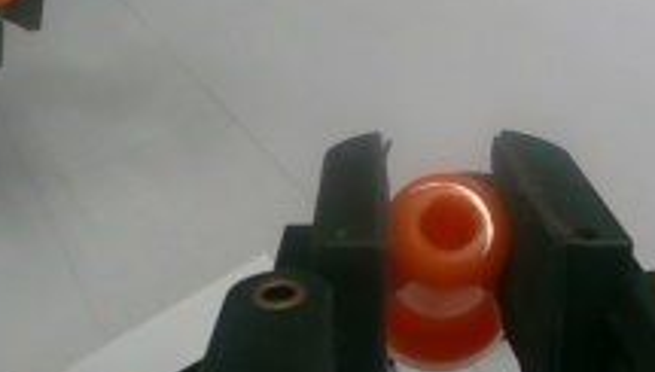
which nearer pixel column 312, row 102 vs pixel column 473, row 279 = pixel column 473, row 279
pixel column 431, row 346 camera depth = 9.5 cm
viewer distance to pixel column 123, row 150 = 32.0 cm
